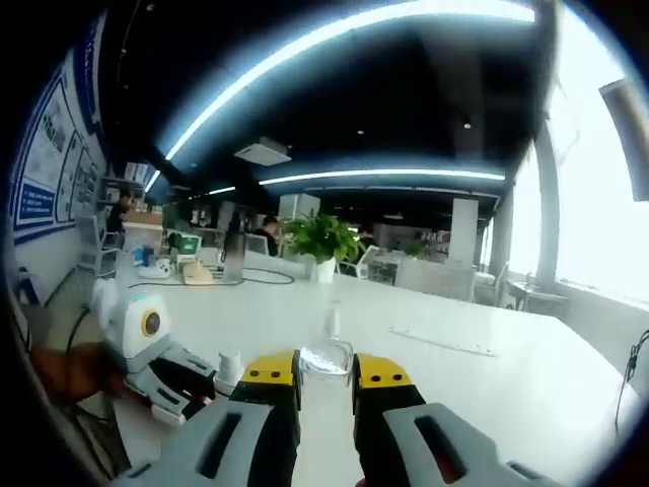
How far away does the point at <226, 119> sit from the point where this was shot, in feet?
8.7

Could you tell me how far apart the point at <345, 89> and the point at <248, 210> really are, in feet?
13.1

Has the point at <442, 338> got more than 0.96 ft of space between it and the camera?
Yes.

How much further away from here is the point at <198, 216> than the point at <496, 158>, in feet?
7.7

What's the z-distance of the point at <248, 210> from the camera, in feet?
16.8

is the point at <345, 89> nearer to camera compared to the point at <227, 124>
Yes.

